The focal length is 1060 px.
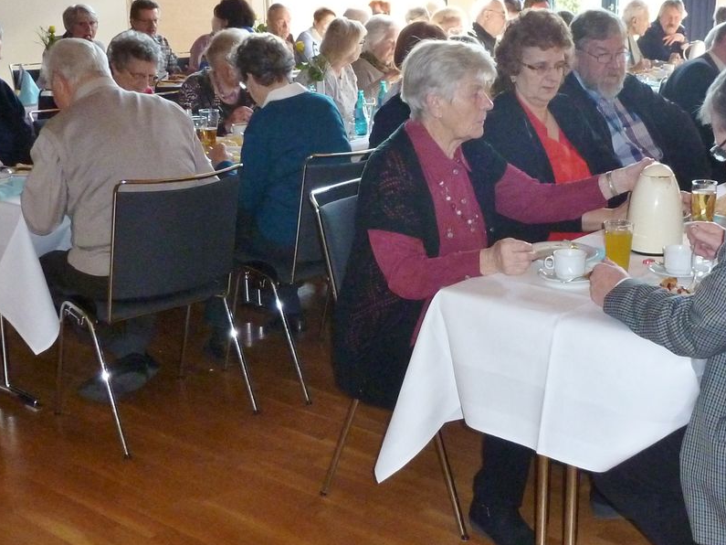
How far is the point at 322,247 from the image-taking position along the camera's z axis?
286 cm

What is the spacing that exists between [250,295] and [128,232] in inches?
65.7

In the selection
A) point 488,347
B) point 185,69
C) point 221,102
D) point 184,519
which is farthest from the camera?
point 185,69

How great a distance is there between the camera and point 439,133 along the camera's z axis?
267 cm

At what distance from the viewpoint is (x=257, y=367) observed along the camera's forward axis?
4183 millimetres

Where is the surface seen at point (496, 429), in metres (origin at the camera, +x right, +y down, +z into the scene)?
(0.30, 0.35, 2.37)

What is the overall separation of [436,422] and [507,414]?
23 centimetres

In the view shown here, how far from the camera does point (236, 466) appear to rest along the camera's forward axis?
3333 mm

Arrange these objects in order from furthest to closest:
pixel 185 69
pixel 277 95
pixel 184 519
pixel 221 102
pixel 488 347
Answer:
pixel 185 69 → pixel 221 102 → pixel 277 95 → pixel 184 519 → pixel 488 347

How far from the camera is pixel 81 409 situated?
3.82 metres

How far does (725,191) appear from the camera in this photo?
341 cm

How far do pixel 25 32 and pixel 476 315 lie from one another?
323 inches

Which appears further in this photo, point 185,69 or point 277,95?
point 185,69

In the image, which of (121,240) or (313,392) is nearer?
(121,240)

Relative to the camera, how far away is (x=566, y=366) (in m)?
2.16

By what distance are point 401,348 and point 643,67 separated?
17.9 ft

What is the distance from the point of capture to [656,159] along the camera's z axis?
3984mm

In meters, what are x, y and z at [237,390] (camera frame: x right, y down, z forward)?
(-0.45, 0.43, 3.94)

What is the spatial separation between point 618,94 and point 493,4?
4310mm

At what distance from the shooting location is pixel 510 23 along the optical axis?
330 cm

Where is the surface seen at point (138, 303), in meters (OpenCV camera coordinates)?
(-0.68, 0.09, 3.36)

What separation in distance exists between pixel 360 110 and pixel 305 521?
286 cm

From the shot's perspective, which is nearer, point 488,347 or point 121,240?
point 488,347
